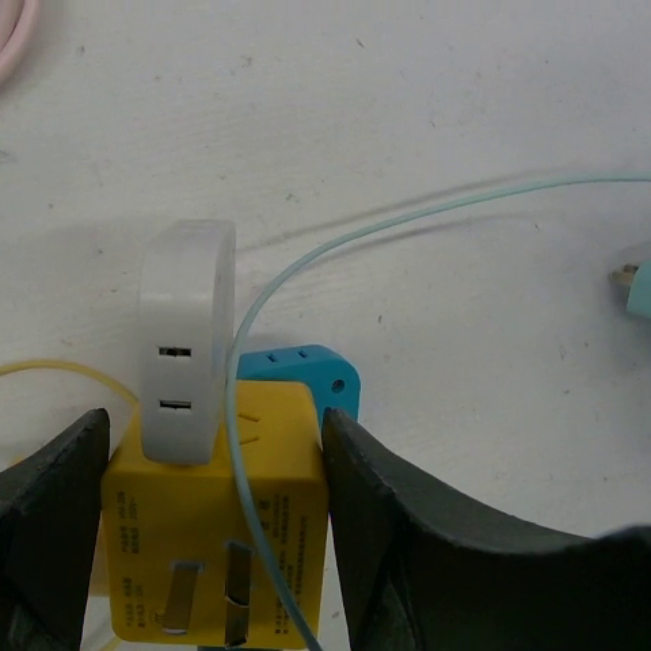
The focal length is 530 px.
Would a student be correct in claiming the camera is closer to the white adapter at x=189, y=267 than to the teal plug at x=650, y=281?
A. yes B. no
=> A
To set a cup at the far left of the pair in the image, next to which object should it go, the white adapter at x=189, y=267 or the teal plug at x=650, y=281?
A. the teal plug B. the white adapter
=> B
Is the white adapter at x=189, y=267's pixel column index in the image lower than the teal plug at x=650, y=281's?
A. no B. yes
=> B
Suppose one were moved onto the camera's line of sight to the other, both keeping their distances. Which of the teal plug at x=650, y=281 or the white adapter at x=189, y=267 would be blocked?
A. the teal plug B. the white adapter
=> A
